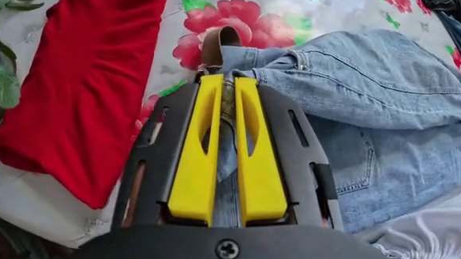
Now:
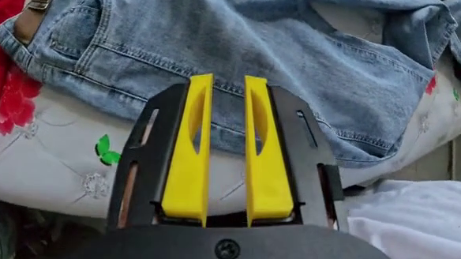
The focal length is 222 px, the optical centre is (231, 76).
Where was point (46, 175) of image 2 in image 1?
hidden
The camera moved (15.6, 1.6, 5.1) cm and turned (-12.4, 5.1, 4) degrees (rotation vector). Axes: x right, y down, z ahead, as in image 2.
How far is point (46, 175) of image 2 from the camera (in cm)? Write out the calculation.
In image 1: hidden, so can't triangulate
Depth ≈ 18.4 cm
